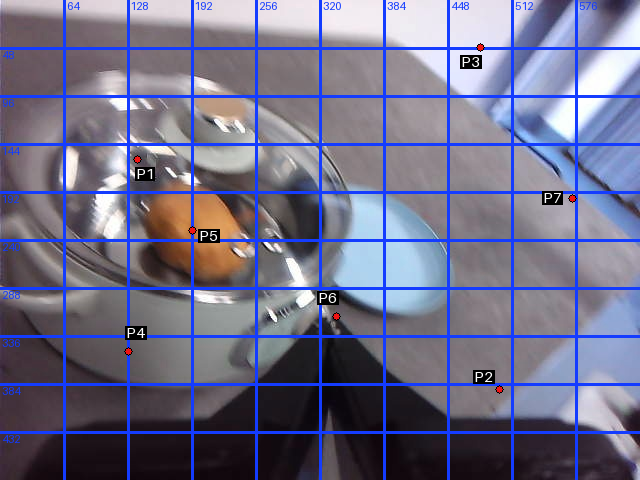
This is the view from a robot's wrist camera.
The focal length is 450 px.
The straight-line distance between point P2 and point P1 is 16.9 inches.
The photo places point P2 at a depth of 19.3 inches.
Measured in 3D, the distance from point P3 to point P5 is 56.0 inches.
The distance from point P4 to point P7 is 34.2 inches.
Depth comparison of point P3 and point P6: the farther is point P3.
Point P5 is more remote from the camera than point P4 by 1.9 inches.
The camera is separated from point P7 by 35.3 inches.
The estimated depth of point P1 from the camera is 15.7 inches.
